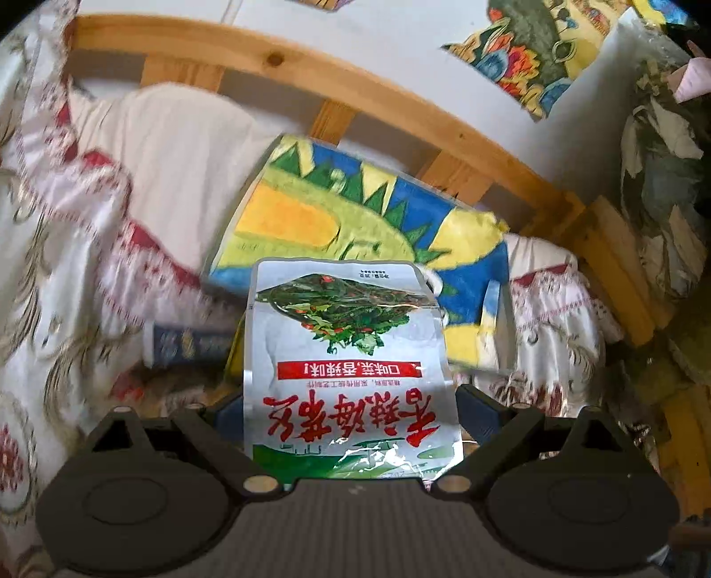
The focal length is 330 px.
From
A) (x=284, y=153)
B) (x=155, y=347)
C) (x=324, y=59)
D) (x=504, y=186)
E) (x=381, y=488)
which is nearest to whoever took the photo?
(x=381, y=488)

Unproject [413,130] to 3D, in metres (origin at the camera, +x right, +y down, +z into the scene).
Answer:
(0.078, -0.251, 0.411)

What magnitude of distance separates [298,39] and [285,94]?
9.2 centimetres

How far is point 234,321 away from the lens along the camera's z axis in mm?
286

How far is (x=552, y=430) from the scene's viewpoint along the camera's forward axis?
8.3 centimetres

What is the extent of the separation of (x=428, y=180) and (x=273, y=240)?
0.904 ft

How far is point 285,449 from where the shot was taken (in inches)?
4.58

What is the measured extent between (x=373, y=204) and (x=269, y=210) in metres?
0.14

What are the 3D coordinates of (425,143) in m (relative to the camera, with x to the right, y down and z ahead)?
(0.101, -0.248, 0.445)

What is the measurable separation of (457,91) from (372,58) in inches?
5.79

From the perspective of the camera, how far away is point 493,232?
17.98 inches

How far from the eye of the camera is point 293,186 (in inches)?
15.26

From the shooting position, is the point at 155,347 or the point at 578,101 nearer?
the point at 155,347

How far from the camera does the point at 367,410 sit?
128 millimetres

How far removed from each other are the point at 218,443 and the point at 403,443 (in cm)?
8.0

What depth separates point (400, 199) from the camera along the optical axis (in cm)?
44.0

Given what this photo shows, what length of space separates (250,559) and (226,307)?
0.28 m

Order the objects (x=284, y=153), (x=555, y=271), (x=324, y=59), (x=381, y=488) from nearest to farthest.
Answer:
(x=381, y=488) → (x=324, y=59) → (x=284, y=153) → (x=555, y=271)

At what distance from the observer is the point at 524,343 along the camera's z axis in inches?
16.21

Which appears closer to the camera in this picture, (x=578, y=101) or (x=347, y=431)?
(x=347, y=431)

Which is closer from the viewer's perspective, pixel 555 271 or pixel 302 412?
pixel 302 412

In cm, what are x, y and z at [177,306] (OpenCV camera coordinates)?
(-16.5, -0.3, 27.0)

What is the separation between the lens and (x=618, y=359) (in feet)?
1.20
